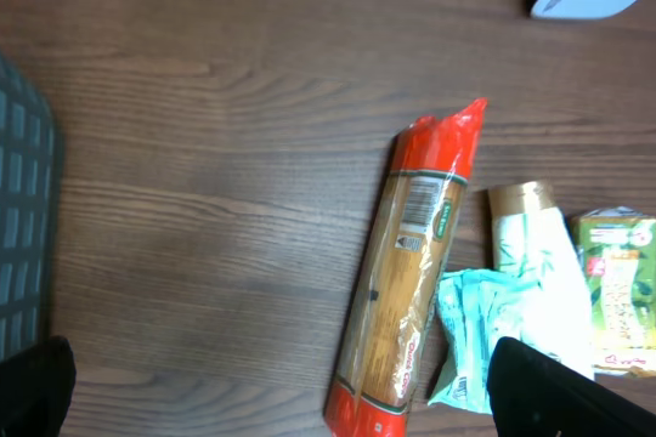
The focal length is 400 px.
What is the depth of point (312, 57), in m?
0.37
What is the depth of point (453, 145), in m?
0.30
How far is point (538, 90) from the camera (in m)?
0.38
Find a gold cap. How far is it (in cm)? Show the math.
Position in the image: (522, 198)
Endpoints: (519, 184), (524, 213)
Apparent span = √((524 − 519)² + (213 − 184)²) = 29 px
Actual span ≈ 2.5 cm
Depth = focal length × actual span ÷ apparent span = 400 × 2.5 ÷ 29 = 34.5 cm
